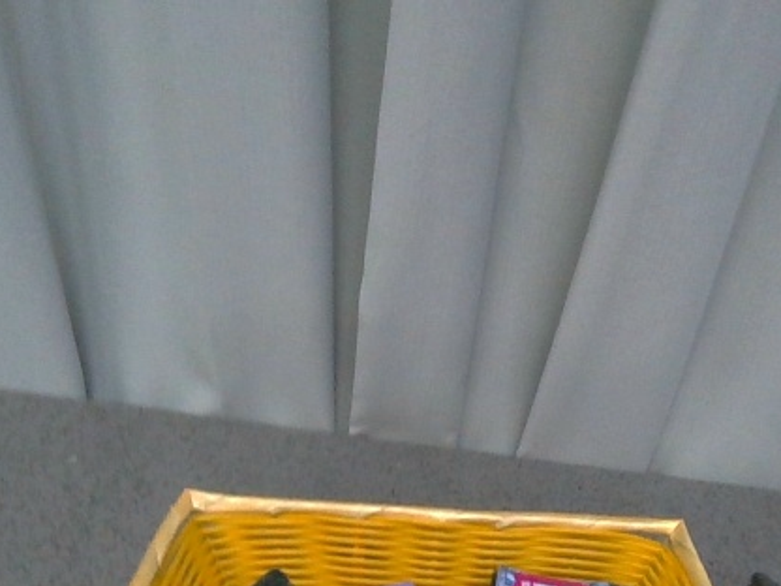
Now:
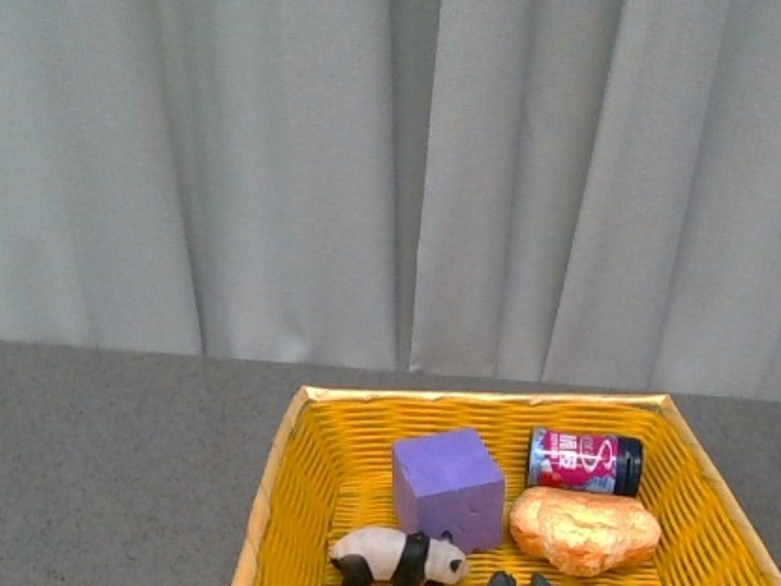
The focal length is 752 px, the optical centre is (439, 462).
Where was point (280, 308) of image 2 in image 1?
[184, 347]
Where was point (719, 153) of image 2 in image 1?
[773, 189]
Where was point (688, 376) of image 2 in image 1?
[701, 458]
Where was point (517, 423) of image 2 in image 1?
[477, 550]
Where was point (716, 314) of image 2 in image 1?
[743, 389]
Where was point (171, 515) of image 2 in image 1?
out of view
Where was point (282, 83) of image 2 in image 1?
[175, 54]
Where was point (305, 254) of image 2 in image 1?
[212, 285]
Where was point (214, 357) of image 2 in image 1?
[101, 402]
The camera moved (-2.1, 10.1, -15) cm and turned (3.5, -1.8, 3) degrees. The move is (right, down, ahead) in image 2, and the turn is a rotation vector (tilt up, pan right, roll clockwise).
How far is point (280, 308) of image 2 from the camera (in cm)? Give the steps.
Same point in image 1: (184, 347)
Lens distortion: small
Corrected for the turn = (184, 347) rotated by (-3.5, 1.8, -3) degrees = (207, 407)
Parallax in y = 407 - 308 = 99 px
Pixels from centre = 407 - 462 = -55 px
Depth = (focal length · move down - pixels from centre · move ahead) / parallax = (752 · 10.1 - (-55) · (-15)) / 99 = (7595.2 - 825) / 99 = 6770.2 / 99 = 68.4 cm
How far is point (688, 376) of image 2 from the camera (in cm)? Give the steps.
Same point in image 1: (701, 458)
Lens distortion: small
Corrected for the turn = (701, 458) rotated by (-3.5, 1.8, -3) degrees = (729, 490)
Parallax in y = 490 - 376 = 114 px
Pixels from centre = 490 - 462 = 28 px
Depth = (focal length · move down - pixels from centre · move ahead) / parallax = (752 · 10.1 - 28 · (-15)) / 114 = (7595.2 - (-420)) / 114 = 8015.2 / 114 = 70.3 cm
